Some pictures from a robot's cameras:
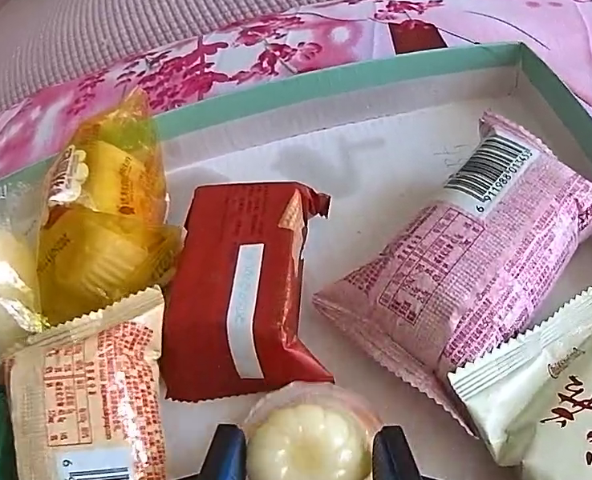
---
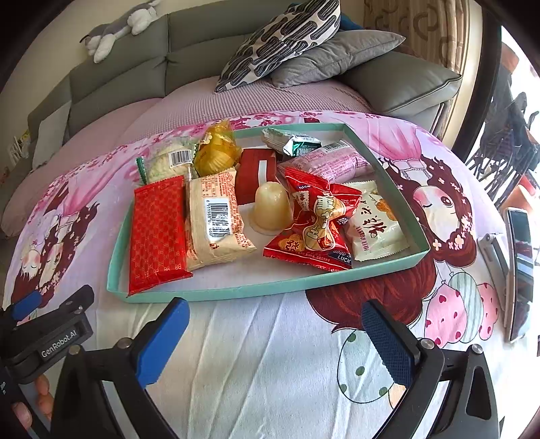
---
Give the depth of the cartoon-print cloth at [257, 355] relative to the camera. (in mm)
The range from the camera to the cartoon-print cloth at [257, 355] is 136 mm.

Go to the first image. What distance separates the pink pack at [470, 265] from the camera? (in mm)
From where the picture was taken, the pink pack at [470, 265] is about 133 mm away.

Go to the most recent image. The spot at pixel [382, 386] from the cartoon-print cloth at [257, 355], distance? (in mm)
Taking depth into account, the spot at pixel [382, 386] and the cartoon-print cloth at [257, 355] are 102 mm apart.

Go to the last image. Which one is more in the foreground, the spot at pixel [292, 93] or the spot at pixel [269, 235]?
Out of the spot at pixel [292, 93] and the spot at pixel [269, 235], closest to the camera is the spot at pixel [269, 235].

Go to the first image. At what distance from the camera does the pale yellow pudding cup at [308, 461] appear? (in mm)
The pale yellow pudding cup at [308, 461] is at a depth of 106 mm.

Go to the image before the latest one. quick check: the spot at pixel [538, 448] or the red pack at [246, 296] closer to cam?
Checking the spot at pixel [538, 448] against the red pack at [246, 296], the one with less depth is the spot at pixel [538, 448].

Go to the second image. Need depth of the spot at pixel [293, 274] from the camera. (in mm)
The distance between the lens and the spot at pixel [293, 274] is 172 mm.

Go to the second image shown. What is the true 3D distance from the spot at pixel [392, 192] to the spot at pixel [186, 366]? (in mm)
In the real scene, the spot at pixel [392, 192] and the spot at pixel [186, 366] are separated by 255 mm, point to point.

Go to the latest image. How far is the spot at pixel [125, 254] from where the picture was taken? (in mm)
The distance between the camera and the spot at pixel [125, 254] comes out to 178 mm.

